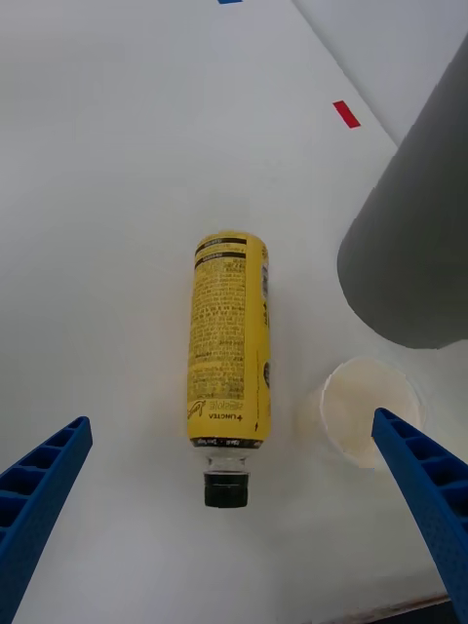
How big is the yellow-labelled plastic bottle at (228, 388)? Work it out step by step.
Actual size ~ 20.3 cm
Edge pixels: (228, 231), (228, 507)
Size in the image = 507 - 231 = 276 px
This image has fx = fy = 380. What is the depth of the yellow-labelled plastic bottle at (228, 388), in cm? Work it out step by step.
Distance = focal length * actual size / size in the image = 380 * 20.3 / 276 = 27.9 cm
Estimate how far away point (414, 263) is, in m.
0.270
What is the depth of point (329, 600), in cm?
28.0
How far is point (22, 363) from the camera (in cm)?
30.5
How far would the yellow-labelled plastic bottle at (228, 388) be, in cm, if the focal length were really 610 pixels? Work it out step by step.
Distance = focal length * actual size / size in the image = 610 * 20.3 / 276 = 44.9 cm
